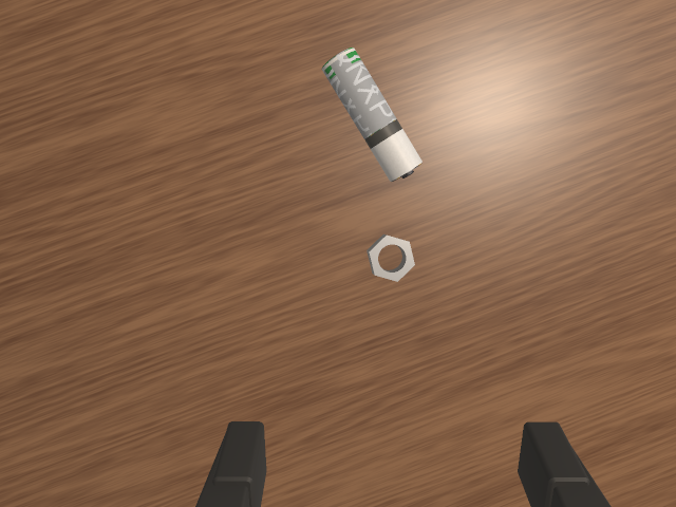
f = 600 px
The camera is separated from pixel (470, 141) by 23.6 cm.
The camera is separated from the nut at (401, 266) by 23.2 cm.
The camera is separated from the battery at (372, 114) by 21.9 cm.
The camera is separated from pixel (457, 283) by 24.1 cm.
